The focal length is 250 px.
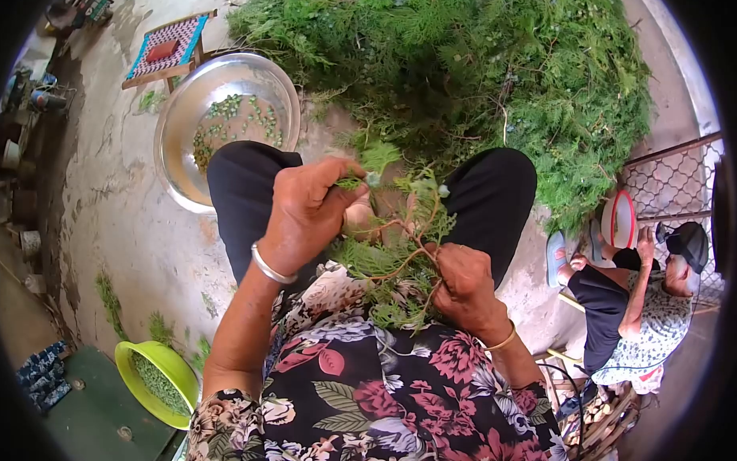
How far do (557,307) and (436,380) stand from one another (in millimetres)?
1082

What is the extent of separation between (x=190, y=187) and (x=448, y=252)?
2.326 ft

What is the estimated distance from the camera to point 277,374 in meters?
0.21

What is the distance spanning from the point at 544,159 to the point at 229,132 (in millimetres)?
1056

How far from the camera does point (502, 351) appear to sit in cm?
25.5

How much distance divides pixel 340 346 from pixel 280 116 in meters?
0.69

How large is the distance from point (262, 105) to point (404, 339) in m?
0.76

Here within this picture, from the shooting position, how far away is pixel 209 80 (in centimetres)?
53.4

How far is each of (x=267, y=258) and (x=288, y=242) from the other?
0.03m

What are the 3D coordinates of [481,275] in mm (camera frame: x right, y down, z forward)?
(115, 47, 227)

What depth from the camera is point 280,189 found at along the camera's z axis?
0.614 feet

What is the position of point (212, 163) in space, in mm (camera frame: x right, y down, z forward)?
(-274, -115, 355)

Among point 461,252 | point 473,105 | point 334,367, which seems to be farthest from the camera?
point 473,105

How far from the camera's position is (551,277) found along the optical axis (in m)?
0.79

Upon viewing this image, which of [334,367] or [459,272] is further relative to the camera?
[459,272]

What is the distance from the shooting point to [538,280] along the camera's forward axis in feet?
2.69

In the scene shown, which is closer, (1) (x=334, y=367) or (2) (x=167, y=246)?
(1) (x=334, y=367)

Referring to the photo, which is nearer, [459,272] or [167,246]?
[459,272]

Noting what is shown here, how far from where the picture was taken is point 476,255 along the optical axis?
0.25 meters

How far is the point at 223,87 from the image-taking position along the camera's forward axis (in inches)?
23.16

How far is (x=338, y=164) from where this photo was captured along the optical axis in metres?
0.20

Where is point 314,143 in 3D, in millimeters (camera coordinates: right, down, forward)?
(-162, -264, 701)

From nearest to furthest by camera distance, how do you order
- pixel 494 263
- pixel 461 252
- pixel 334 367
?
pixel 334 367 → pixel 461 252 → pixel 494 263
